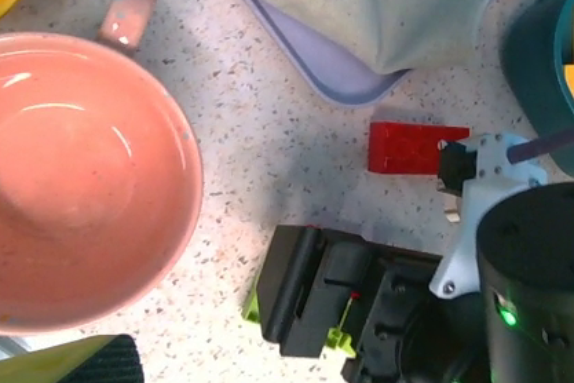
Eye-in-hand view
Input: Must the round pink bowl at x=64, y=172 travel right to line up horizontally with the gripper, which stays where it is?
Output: yes
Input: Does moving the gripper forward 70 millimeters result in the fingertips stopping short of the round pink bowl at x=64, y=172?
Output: yes
